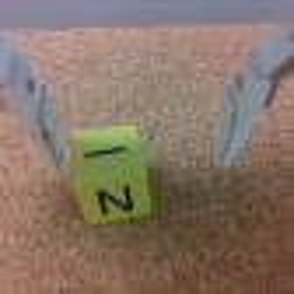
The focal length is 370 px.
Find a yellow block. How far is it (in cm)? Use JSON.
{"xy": [110, 173], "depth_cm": 17.0}
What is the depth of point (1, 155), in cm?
23.1
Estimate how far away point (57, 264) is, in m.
0.180
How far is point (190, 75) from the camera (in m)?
0.276
